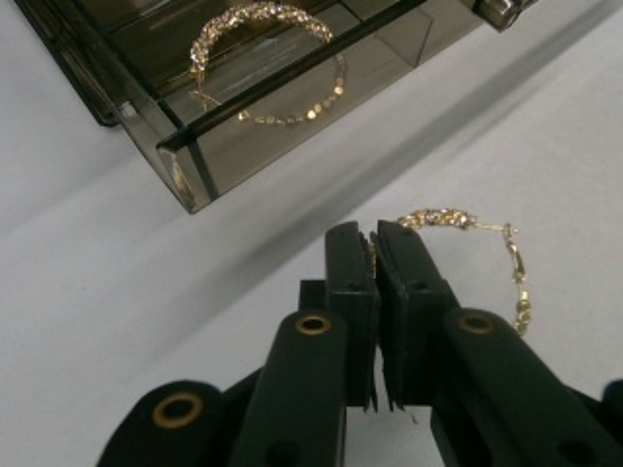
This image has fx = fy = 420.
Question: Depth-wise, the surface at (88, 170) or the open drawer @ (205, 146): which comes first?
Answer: the open drawer @ (205, 146)

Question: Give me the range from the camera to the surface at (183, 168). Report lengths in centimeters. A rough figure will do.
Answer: ~9 cm

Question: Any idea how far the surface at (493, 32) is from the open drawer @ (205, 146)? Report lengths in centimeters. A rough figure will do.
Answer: ~16 cm

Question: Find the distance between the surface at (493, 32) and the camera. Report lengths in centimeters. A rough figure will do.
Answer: ~18 cm

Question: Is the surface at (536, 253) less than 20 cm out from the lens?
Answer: yes

